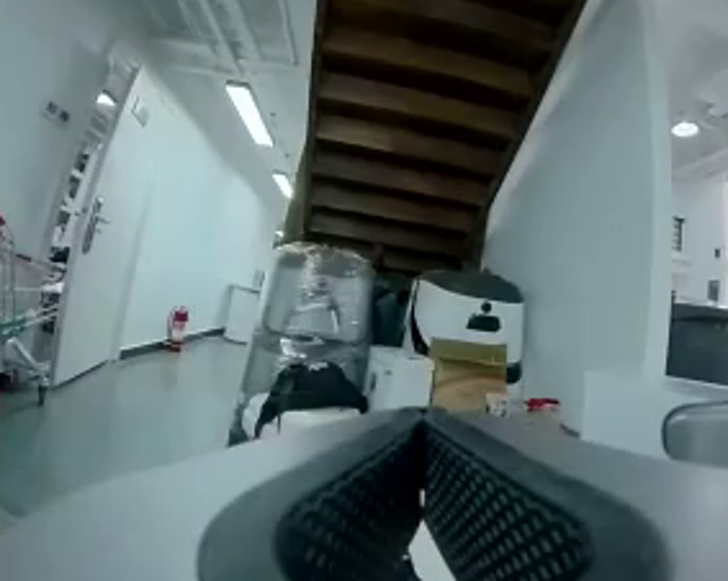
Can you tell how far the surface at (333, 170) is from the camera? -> 2.40 m
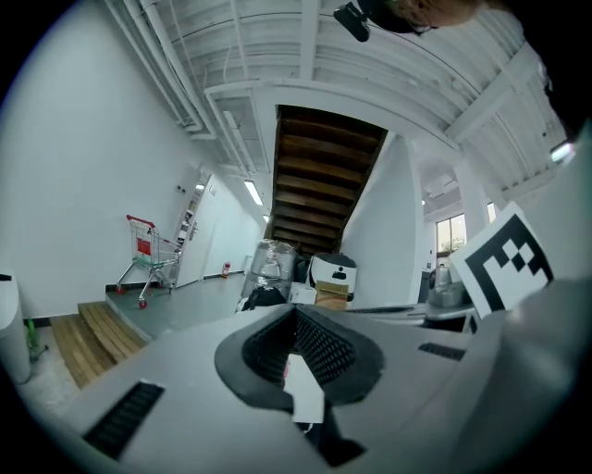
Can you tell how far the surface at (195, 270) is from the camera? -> 2.31 m
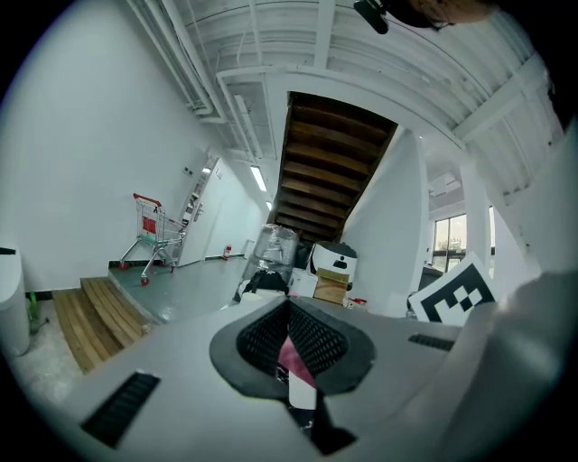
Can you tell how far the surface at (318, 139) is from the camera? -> 1.49 m
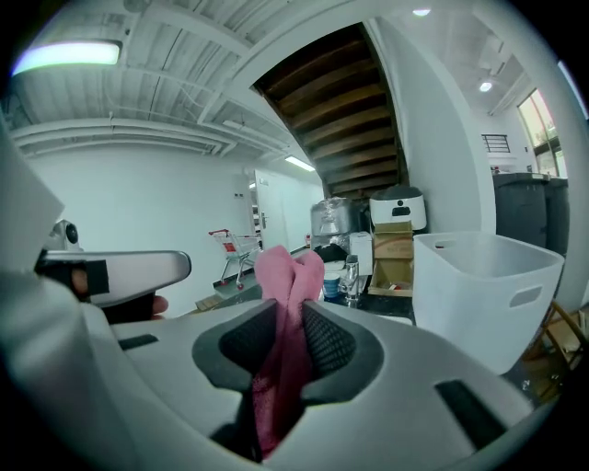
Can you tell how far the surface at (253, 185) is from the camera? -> 2.68 m
